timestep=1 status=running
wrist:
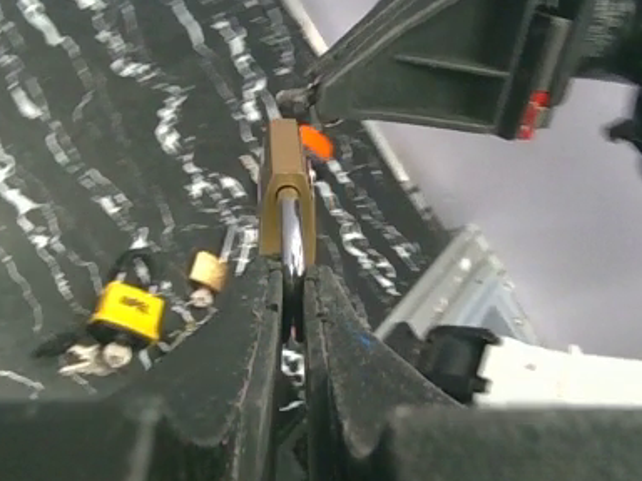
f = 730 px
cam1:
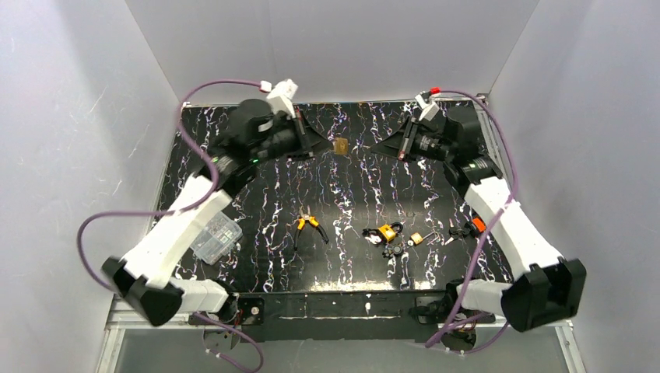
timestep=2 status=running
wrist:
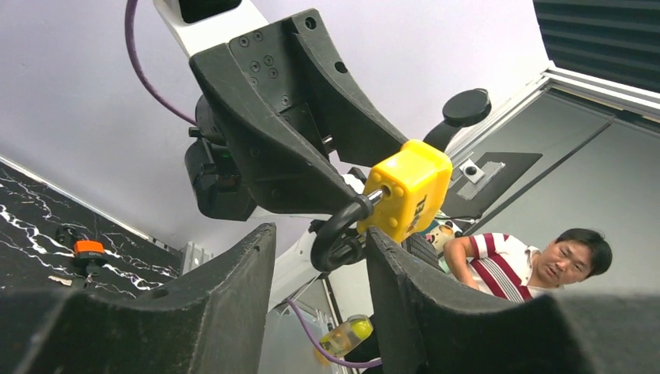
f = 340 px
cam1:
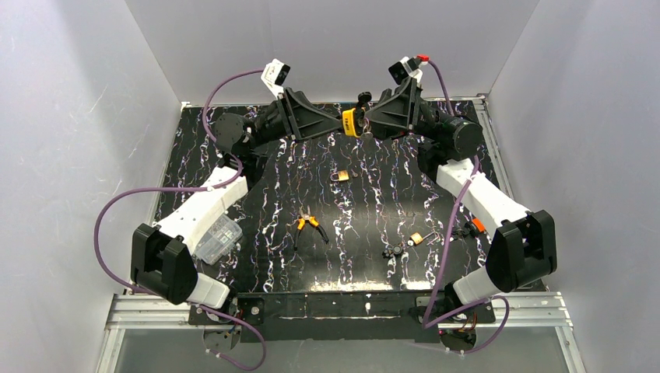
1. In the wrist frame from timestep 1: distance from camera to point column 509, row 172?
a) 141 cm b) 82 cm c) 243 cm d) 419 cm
b)
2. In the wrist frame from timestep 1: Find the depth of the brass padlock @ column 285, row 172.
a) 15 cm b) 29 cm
a)
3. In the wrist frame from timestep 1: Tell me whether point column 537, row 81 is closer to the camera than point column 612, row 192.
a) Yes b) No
a)
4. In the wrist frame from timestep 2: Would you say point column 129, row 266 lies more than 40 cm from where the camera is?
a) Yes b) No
a)
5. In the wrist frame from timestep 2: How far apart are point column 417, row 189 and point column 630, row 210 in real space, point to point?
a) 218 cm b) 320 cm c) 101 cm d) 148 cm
b)
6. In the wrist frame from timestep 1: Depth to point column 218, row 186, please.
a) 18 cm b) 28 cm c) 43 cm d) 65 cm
d)
